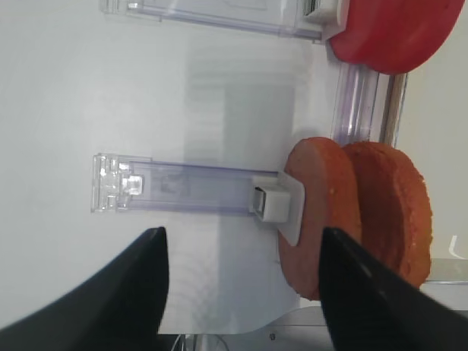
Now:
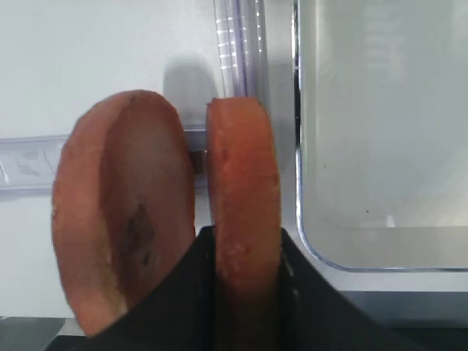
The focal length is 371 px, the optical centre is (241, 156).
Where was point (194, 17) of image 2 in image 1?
[324, 102]
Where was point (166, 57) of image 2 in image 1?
[299, 123]
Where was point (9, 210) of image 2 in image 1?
[134, 222]
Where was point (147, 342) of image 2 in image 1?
on the gripper
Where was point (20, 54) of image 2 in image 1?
[199, 102]
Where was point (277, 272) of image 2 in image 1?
on the gripper
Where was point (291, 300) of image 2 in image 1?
on the gripper
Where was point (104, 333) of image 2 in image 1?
on the gripper
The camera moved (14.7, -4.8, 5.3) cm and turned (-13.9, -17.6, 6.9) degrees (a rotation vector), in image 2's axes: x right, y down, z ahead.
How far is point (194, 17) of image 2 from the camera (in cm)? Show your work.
Same point in image 1: (324, 102)
Lens distortion: small
Without the rotation = (324, 102) rotated by (13.9, 17.6, -6.9) degrees = (455, -30)
Shift in x = 455 - 194 = 261 px
Pixels from centre = 455 - 241 = 214 px
Depth = (focal length * move right - pixels from centre * move ahead) / shift = (371 * 14.7 - 214 * 5.3) / 261 = (5453.7 - 1134.2) / 261 = 4319.5 / 261 = 16.5 cm
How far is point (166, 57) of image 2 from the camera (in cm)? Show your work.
Same point in image 1: (299, 123)
Lens distortion: small
Without the rotation = (299, 123) rotated by (13.9, 17.6, -6.9) degrees = (422, 3)
Shift in x = 422 - 166 = 256 px
Pixels from centre = 422 - 241 = 181 px
Depth = (focal length * move right - pixels from centre * move ahead) / shift = (371 * 14.7 - 181 * 5.3) / 256 = (5453.7 - 959.3) / 256 = 4494.4 / 256 = 17.6 cm
